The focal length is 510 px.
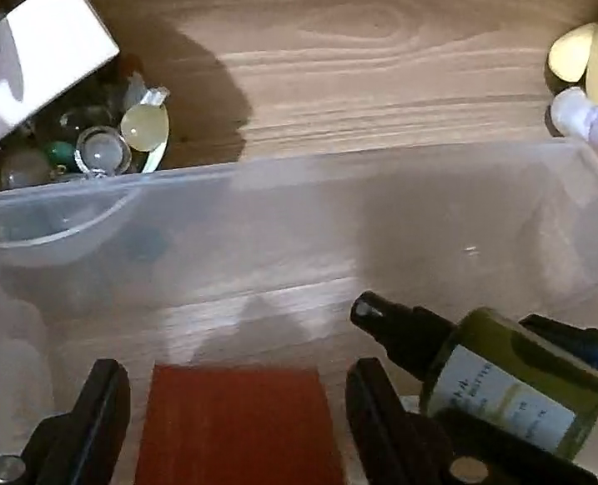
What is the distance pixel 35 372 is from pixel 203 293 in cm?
7.5

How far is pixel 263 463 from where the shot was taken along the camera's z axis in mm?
124

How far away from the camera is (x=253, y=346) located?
0.668 feet

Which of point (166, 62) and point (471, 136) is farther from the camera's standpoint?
point (471, 136)

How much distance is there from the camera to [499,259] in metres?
0.256

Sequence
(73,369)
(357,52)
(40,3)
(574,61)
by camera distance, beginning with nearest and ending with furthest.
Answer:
(40,3) → (73,369) → (357,52) → (574,61)

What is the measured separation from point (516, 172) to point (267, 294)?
0.397ft

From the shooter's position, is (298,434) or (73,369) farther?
(73,369)

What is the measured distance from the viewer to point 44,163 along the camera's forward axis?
0.533 ft

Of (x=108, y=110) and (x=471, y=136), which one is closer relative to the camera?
(x=108, y=110)

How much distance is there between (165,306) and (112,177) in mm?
74

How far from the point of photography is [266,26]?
0.804ft

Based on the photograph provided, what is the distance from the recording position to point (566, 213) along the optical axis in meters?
0.225

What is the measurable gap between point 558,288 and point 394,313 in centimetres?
11.7

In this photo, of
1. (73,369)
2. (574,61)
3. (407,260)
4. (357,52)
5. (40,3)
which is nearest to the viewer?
(40,3)

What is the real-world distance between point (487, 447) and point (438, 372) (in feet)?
0.092

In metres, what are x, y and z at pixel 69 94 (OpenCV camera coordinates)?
(-0.088, -0.058, 0.180)

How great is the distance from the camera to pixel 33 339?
174mm

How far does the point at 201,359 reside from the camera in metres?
0.196

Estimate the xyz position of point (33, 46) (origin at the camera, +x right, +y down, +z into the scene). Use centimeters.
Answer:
(-8.2, -6.3, 13.8)

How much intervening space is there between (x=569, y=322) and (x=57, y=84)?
0.811 ft

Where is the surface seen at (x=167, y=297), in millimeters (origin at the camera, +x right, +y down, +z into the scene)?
(-53, 22, 201)

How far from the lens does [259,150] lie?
0.286 m
